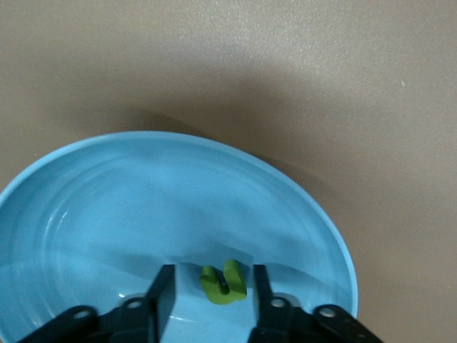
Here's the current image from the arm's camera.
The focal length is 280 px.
> which direction should the robot hand go, and how much, to face the blue plate located at x=115, y=206 straight on
Aiming the tool tip at the blue plate located at x=115, y=206 without moving forward requires 51mm left and 46mm up.
